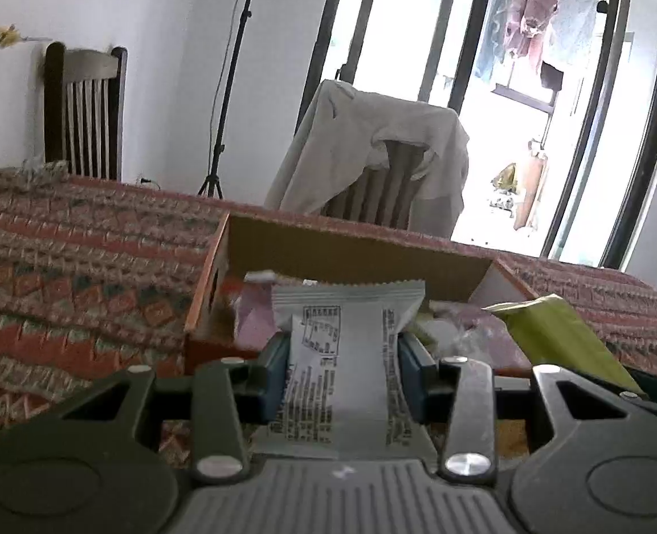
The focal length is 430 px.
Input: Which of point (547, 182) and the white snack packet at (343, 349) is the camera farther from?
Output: point (547, 182)
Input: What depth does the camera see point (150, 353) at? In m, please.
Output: about 0.320 m
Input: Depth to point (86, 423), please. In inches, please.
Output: about 2.6 in
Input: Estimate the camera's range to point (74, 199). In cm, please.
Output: about 54.9 cm
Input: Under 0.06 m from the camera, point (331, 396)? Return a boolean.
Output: false
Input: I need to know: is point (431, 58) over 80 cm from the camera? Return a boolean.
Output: true
